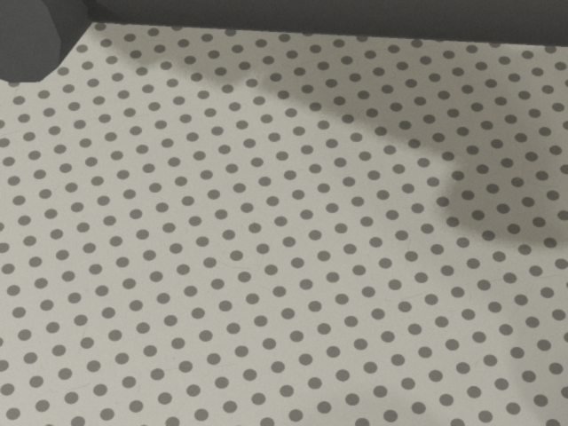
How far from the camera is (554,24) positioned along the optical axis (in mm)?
555

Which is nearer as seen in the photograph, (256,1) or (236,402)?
(256,1)

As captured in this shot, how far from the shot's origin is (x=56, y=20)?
591 mm

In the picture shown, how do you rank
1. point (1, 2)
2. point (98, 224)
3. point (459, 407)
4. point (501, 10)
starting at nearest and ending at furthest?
1. point (501, 10)
2. point (1, 2)
3. point (459, 407)
4. point (98, 224)

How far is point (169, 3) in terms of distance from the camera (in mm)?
594

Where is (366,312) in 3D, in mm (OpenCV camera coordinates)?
(48, 58, 868)

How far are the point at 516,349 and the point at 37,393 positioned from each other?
27.2cm

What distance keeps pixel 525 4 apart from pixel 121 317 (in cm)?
39.1

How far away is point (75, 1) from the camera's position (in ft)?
1.970

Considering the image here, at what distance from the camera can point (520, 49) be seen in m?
0.998

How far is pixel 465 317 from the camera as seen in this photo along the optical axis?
865 mm

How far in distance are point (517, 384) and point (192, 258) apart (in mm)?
207

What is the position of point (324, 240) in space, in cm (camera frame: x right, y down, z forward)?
(2.4, 1.7, 90.1)

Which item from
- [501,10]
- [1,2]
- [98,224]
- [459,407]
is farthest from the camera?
[98,224]

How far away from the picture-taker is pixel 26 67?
62.1cm

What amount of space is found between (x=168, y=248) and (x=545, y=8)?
0.397 m

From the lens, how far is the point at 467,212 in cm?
91.3

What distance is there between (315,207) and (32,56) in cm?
33.3

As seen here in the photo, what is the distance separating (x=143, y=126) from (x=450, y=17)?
1.393 ft

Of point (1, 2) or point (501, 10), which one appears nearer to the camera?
point (501, 10)

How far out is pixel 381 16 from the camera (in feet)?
1.878

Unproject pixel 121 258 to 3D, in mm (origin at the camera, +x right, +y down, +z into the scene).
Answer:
(-98, 27, 894)
